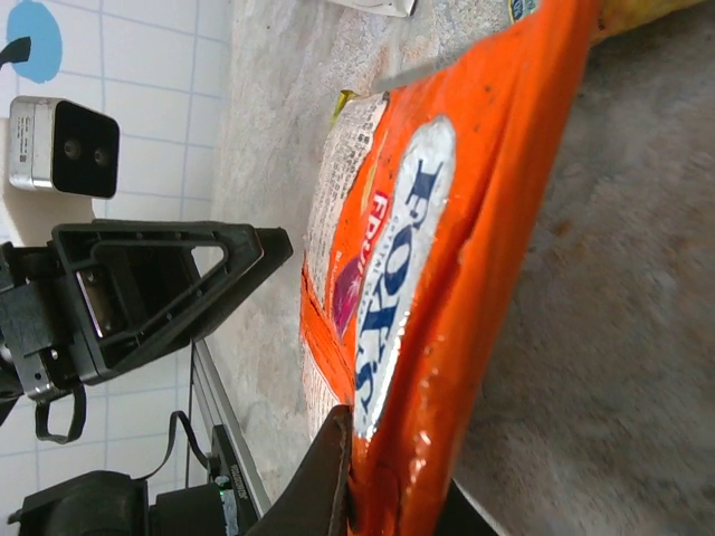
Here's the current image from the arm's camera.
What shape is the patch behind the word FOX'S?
A long oval
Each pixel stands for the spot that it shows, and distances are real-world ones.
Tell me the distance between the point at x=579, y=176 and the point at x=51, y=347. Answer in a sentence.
The Euclidean distance from the point at x=579, y=176 to the point at x=51, y=347 measures 19.4 centimetres.
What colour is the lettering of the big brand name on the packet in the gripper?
The big brand lettering is dark blue.
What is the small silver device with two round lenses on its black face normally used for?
It looks like a camera, normally used for capturing images.
